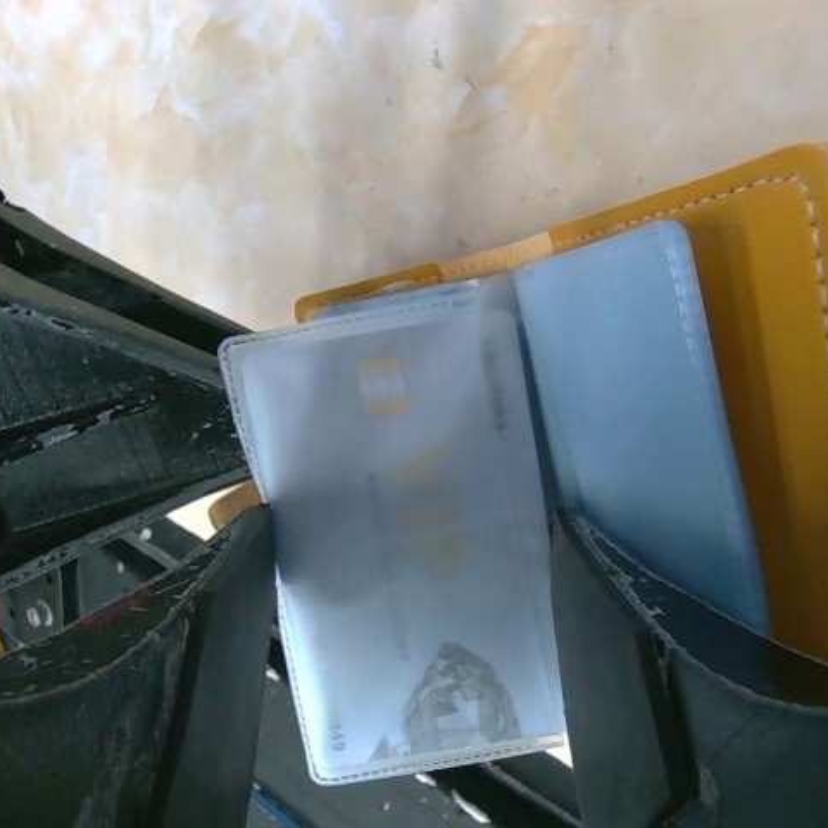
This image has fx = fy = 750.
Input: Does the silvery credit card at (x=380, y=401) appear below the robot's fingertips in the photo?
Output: no
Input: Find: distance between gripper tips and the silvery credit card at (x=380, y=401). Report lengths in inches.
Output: 1.0 inches
